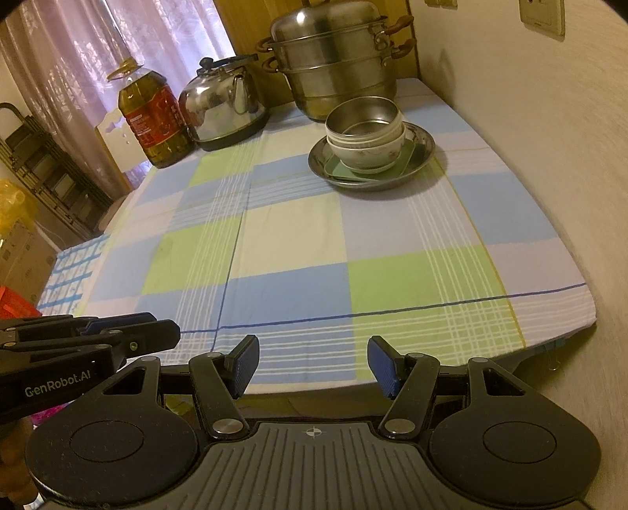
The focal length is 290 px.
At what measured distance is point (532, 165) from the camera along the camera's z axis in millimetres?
326

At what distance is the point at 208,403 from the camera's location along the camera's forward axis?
0.065 m

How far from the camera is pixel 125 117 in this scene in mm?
607

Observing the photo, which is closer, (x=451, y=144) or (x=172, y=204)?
(x=451, y=144)

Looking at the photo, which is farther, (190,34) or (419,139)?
(190,34)

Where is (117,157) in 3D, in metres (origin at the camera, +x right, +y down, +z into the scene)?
(-1.214, -0.708, 1.435)

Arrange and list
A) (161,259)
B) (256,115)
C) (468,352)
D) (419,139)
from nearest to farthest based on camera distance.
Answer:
(468,352), (419,139), (161,259), (256,115)

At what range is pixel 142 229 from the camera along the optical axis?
1.880 feet

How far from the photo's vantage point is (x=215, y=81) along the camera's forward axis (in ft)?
1.932

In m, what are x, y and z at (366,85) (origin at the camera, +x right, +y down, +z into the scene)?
(0.115, -0.393, 0.528)

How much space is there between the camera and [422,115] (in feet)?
1.809

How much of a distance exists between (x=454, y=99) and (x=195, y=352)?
0.717 m

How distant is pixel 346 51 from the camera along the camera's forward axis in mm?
466

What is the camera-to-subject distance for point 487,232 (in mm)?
329

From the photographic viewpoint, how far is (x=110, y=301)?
45.7 centimetres

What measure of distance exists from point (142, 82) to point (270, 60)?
0.346m

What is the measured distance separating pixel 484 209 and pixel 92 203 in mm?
2725

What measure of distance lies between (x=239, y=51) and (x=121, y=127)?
116.3 cm

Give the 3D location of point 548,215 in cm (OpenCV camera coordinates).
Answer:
(33.8, -7.9, 31.4)

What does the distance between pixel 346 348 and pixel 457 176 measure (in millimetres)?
319

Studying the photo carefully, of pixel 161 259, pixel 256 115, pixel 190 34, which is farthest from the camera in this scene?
pixel 190 34

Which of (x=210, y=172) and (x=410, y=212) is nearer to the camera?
(x=410, y=212)

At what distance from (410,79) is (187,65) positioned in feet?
4.479
